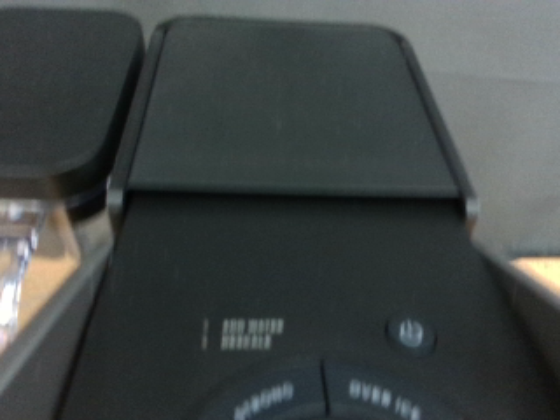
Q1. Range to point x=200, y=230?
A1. About 15.7 centimeters.

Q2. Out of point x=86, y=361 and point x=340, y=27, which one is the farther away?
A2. Point x=340, y=27.

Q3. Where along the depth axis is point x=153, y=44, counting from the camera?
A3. About 23.4 centimeters.

